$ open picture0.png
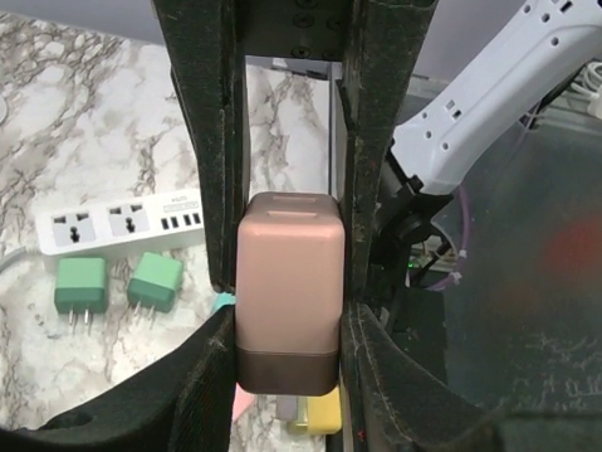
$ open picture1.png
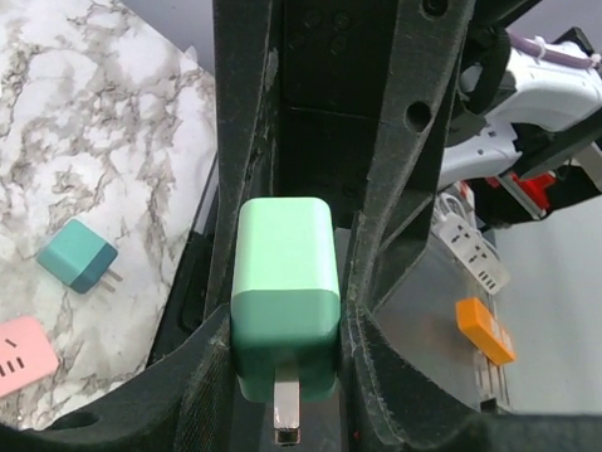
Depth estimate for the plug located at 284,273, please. ~0.133 meters
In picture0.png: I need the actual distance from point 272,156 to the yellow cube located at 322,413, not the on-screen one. ~0.308 meters
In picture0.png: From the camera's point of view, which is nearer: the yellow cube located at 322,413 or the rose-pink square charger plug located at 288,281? the rose-pink square charger plug
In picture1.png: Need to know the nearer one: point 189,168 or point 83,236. point 83,236
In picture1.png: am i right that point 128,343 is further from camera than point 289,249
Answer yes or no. yes
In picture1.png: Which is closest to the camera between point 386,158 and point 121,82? point 386,158
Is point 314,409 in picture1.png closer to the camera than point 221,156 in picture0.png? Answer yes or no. no
